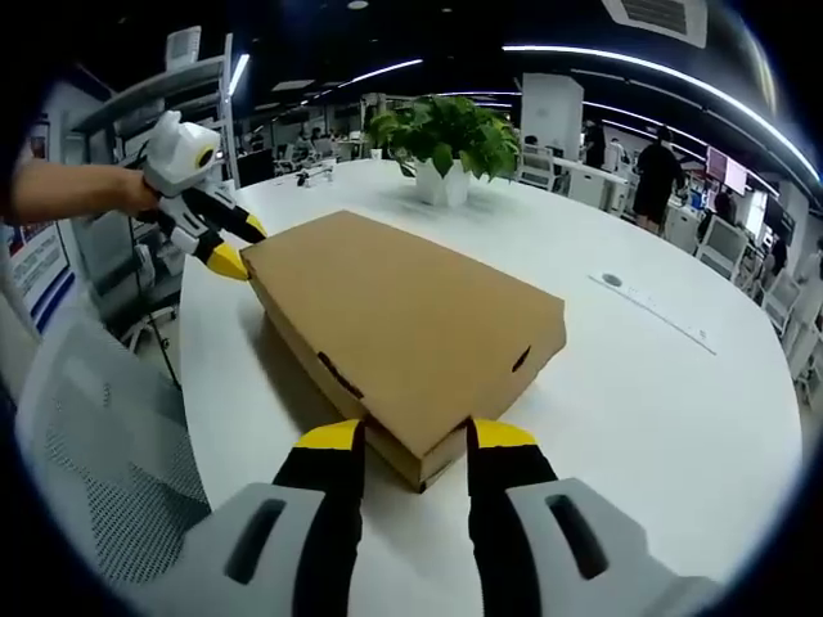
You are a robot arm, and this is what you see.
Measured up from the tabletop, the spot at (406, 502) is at 0 centimetres.
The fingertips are 8 centimetres off the tabletop.
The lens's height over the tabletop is 20 centimetres.
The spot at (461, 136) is 19 centimetres above the tabletop.
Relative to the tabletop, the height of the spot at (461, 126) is 21 centimetres.
